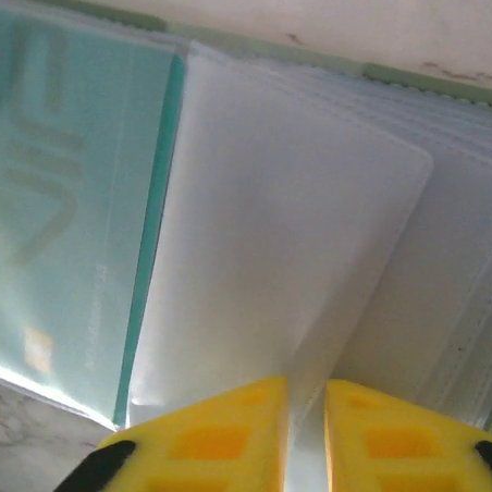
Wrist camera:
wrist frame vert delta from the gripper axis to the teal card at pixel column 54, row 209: up: 36 mm
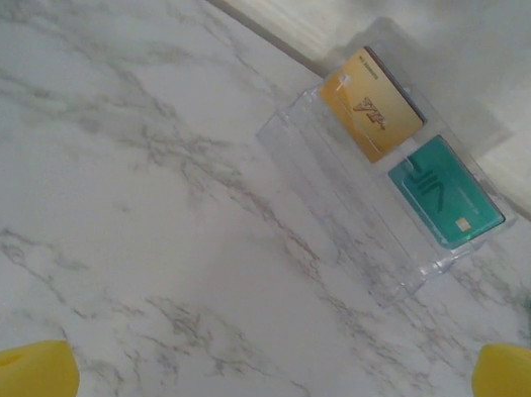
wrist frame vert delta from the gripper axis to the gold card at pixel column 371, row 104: up: 7 mm
